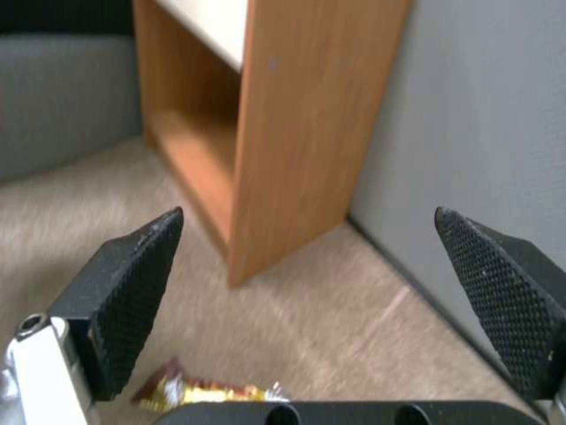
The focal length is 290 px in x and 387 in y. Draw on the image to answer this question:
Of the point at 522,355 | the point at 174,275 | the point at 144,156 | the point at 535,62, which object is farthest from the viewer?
the point at 144,156

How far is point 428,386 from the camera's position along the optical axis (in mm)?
452

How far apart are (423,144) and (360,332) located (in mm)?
263

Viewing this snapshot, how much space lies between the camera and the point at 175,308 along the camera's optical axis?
17.86 inches

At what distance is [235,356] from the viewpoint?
426mm

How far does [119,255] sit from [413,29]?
50.1 centimetres

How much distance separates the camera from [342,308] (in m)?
0.517

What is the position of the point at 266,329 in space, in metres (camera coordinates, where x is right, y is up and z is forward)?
(-0.027, -0.142, 0.462)

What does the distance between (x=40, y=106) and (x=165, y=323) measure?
37.9cm

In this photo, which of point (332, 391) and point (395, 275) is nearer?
point (332, 391)

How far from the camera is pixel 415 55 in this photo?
0.461 meters

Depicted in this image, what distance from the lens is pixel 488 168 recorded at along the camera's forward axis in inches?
16.48

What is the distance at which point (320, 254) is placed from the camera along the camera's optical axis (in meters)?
0.588

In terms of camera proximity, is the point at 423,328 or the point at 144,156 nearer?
the point at 423,328

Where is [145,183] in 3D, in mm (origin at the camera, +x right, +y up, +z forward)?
(-293, 44, 608)

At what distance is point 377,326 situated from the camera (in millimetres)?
507

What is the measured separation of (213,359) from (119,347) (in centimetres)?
36.5

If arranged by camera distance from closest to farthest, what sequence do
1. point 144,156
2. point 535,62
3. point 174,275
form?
point 535,62 → point 174,275 → point 144,156

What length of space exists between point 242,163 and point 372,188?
12.48 inches

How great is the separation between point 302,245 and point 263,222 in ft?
0.468

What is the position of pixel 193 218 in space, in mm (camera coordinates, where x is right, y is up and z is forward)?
(-180, -11, 573)

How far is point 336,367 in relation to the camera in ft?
1.459

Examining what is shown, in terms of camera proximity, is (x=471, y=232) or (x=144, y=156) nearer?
(x=471, y=232)
